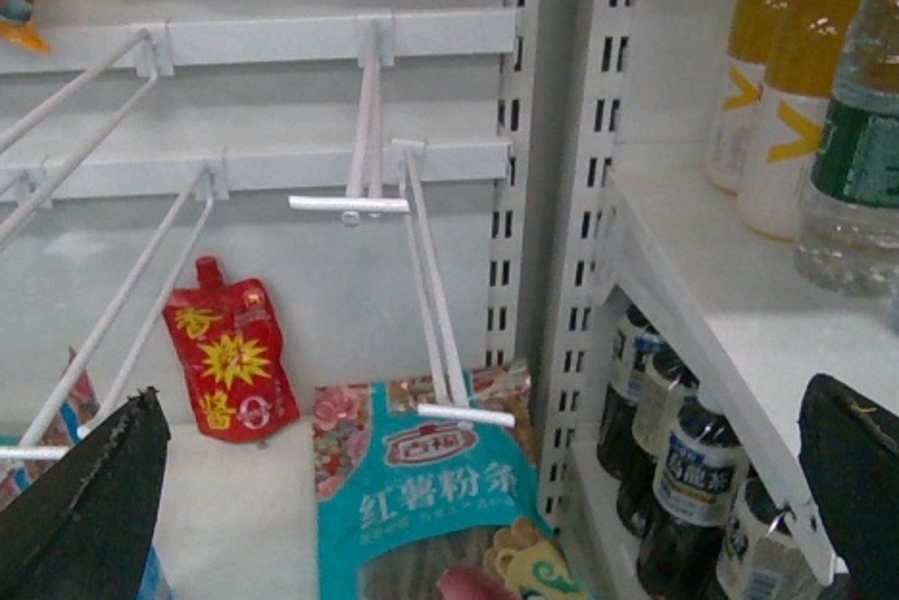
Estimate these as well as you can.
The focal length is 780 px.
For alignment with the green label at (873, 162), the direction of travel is right.
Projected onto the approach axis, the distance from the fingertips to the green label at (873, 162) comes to 31cm.
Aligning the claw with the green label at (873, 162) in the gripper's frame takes 24cm right and 10cm down.
